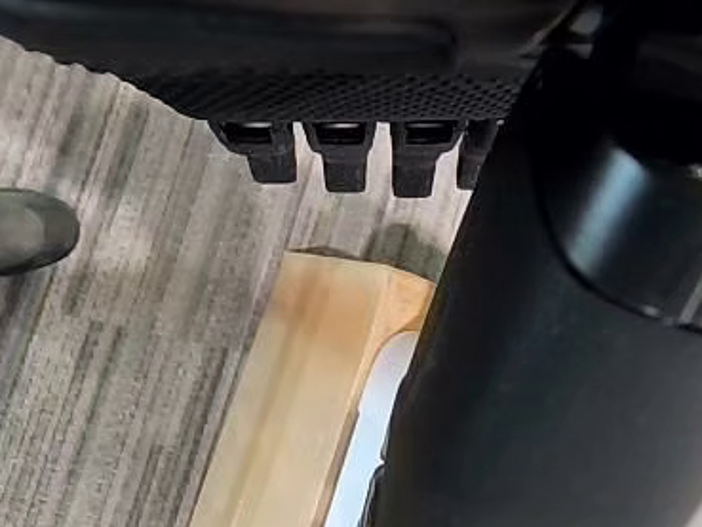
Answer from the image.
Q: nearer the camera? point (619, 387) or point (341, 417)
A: Point (619, 387).
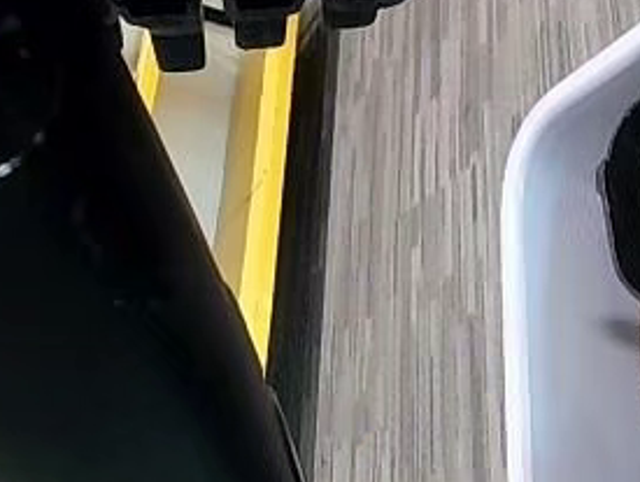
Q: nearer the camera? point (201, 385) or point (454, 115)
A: Point (201, 385).
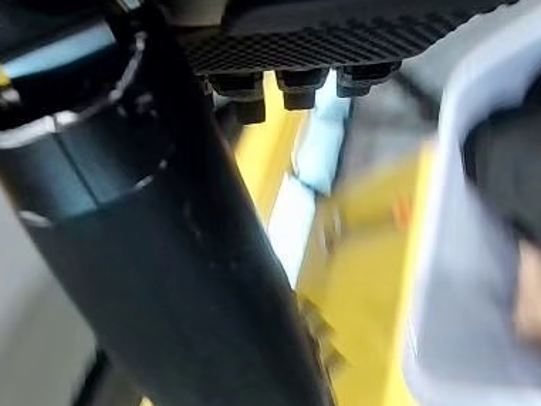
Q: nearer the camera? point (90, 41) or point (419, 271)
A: Point (90, 41).
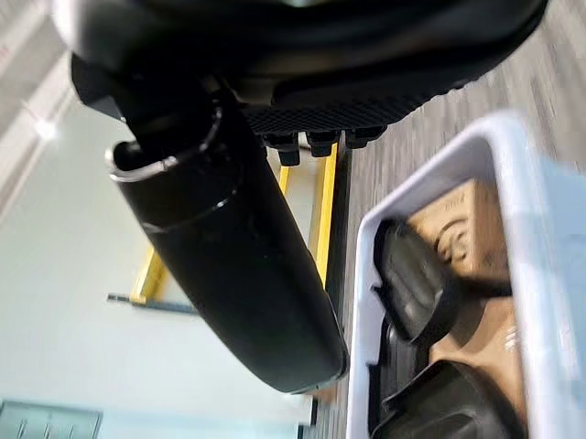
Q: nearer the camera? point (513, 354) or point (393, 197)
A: Point (513, 354).
